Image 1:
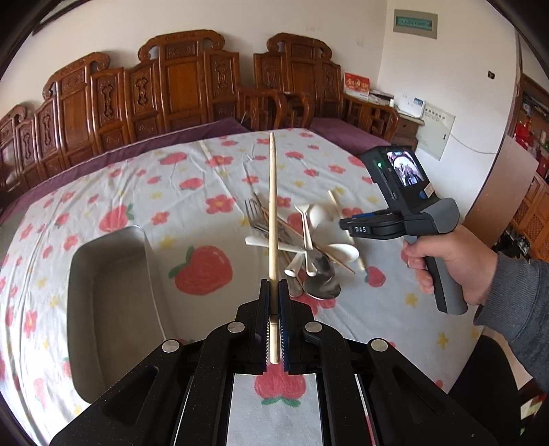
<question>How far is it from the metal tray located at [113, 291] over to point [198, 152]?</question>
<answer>Around 0.427 m</answer>
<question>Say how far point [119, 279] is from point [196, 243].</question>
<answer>Around 0.130 m</answer>
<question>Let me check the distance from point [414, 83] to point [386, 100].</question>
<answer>Around 0.344 m</answer>
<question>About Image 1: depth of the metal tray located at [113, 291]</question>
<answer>Around 0.217 m</answer>
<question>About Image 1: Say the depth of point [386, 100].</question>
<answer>Around 1.357 m</answer>
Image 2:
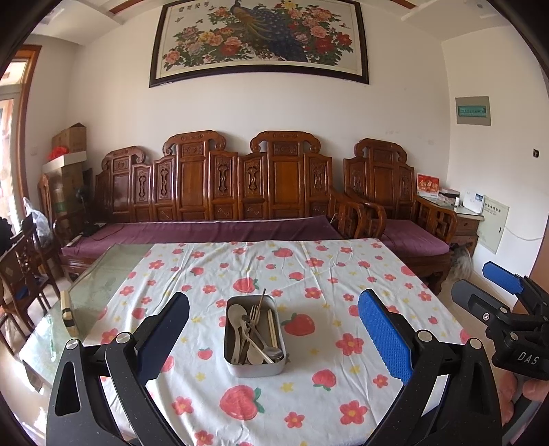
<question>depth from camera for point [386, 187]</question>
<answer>Around 1.543 m</answer>
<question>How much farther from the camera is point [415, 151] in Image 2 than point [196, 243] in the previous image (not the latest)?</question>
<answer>1.211 m</answer>
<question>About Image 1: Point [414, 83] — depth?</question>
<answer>Around 1.144 m</answer>
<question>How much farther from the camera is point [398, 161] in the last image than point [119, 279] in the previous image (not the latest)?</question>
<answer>1.276 m</answer>
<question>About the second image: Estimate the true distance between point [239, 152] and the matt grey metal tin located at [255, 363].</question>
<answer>Around 1.460 m</answer>
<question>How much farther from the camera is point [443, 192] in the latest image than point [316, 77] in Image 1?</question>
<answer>0.296 m</answer>
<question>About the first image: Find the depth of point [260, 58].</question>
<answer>Around 0.999 m</answer>
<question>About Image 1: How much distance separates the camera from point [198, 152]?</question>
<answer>Around 0.521 m</answer>
